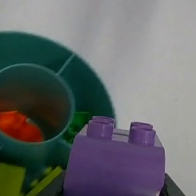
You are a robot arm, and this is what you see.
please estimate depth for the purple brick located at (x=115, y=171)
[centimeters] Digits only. 12.2
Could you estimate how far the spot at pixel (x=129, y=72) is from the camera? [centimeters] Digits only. 45.8
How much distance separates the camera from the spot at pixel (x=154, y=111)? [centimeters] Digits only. 44.6
